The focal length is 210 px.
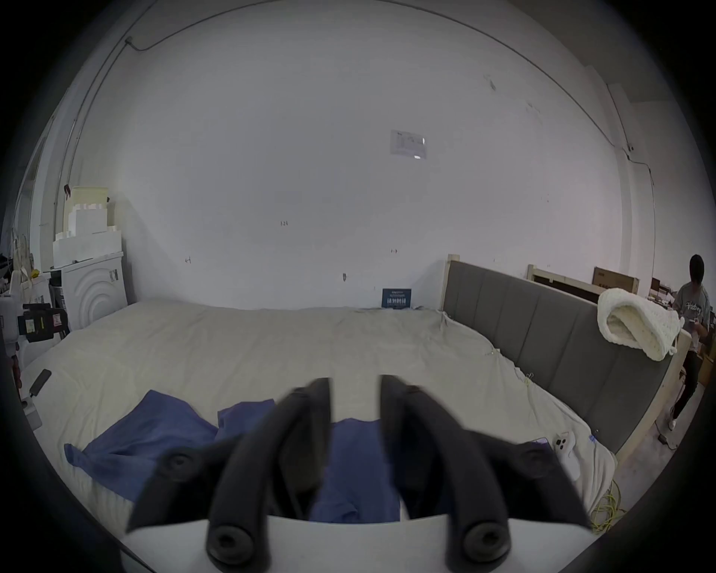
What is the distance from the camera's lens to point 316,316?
3.404ft

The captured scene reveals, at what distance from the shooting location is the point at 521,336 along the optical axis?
56.3 centimetres

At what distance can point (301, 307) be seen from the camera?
118.0 centimetres

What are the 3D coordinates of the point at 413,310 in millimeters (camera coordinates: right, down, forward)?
(297, 130, 1125)

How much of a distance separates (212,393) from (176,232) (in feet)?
3.63

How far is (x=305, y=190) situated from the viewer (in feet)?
3.39

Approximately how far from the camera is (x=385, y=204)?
1.11 m

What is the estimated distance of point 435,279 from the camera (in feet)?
4.09

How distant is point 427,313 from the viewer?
1085mm

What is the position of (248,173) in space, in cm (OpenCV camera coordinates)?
(-61.0, -62.7, 96.3)

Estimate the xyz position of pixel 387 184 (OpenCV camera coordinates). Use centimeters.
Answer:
(16.1, -56.5, 108.0)

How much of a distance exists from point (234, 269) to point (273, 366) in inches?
29.23

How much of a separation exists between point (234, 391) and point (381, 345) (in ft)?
1.72

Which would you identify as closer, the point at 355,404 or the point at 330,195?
the point at 355,404

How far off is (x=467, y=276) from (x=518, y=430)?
0.74 m

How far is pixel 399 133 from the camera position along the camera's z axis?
3.299 feet

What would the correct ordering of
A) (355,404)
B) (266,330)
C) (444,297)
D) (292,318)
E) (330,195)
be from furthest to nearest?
1. (444,297)
2. (330,195)
3. (292,318)
4. (266,330)
5. (355,404)

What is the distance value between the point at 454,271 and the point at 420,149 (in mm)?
741

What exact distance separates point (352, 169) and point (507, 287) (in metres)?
0.94

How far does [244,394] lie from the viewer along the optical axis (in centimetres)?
45.9

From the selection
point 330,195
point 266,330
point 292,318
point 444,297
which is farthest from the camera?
point 444,297

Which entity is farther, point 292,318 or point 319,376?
point 292,318

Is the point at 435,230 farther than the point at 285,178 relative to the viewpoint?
Yes
